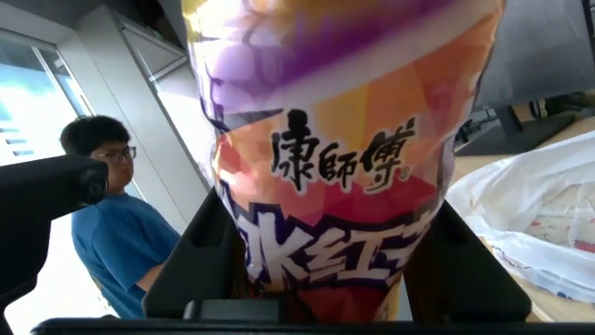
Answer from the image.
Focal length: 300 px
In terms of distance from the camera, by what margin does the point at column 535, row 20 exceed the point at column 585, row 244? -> Relative to the point at column 585, row 244, the point at column 535, row 20 is further back by 26.7cm.
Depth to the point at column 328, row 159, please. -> The point at column 328, row 159 has a depth from the camera of 5.8cm.
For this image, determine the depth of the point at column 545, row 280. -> As far as I can tell, the point at column 545, row 280 is 34.4cm from the camera.
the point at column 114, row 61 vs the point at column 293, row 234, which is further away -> As for the point at column 114, row 61 and the point at column 293, row 234, the farther away is the point at column 114, row 61.
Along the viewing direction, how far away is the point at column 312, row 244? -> The photo places the point at column 312, row 244 at a depth of 6.7cm.
